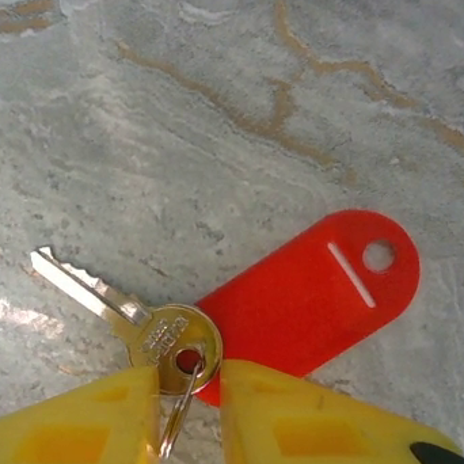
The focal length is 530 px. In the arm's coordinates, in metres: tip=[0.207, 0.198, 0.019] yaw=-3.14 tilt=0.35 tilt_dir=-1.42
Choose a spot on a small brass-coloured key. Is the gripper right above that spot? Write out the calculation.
Small brass-coloured key: at (156, 330)
Spot straight below the gripper: (192, 375)
Error right in the picture ~ -0.006 m
Error up in the picture ~ 0.009 m
Picture right, in the arm's axes = (cos(yaw), sin(yaw)) = (cos(-3.14), sin(-3.14)) = (-1.000, -0.002)
Picture up, in the arm's axes = (-sin(yaw), cos(yaw)) = (0.002, -1.000)
Move = error right * picture right + error up * picture up = -0.006 * (-1.000, -0.002) + 0.009 * (0.002, -1.000) = (0.006, -0.009) m
New position = tip + move = (0.207, 0.198) + (0.006, -0.009) = (0.213, 0.189) m
Length of the move = sqrt(0.006**2 + (-0.009)**2) = 0.011 m
Lined up (within 0.02 m)? 0.011 < 0.02, so yes
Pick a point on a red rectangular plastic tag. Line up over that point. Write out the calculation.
Red rectangular plastic tag: at (311, 295)
Spot straight below the gripper: (192, 375)
Error right in the picture ~ 0.022 m
Error up in the picture ~ 0.015 m
Picture right, in the arm's axes = (cos(yaw), sin(yaw)) = (cos(-3.14), sin(-3.14)) = (-1.000, -0.002)
Picture up, in the arm's axes = (-sin(yaw), cos(yaw)) = (0.002, -1.000)
Move = error right * picture right + error up * picture up = 0.022 * (-1.000, -0.002) + 0.015 * (0.002, -1.000) = (-0.022, -0.015) m
New position = tip + move = (0.207, 0.198) + (-0.022, -0.015) = (0.185, 0.183) m
Length of the move = sqrt((-0.022)**2 + (-0.015)**2) = 0.027 m
Already lined up (within 0.02 m)? 0.027 >= 0.02, so no
